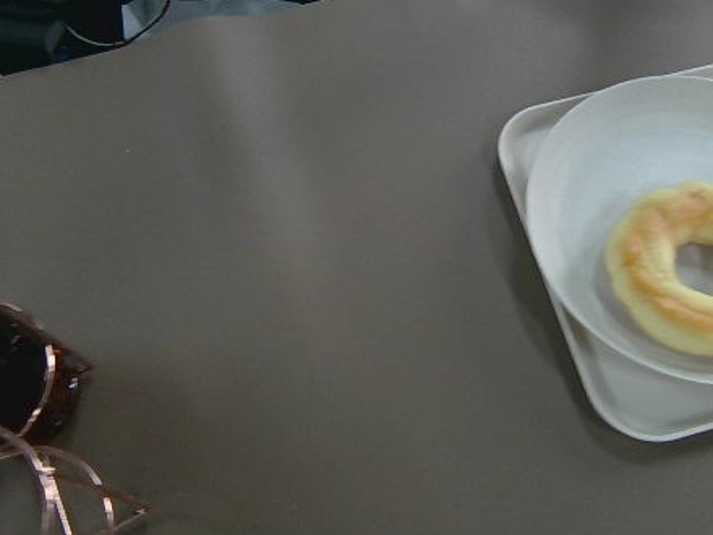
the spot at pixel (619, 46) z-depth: 0.51 m
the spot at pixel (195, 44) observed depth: 0.54 m
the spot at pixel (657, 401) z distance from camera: 0.41 m
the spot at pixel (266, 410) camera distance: 0.43 m
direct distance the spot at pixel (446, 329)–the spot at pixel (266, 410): 0.11 m
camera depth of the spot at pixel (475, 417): 0.42 m
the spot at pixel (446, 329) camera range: 0.44 m
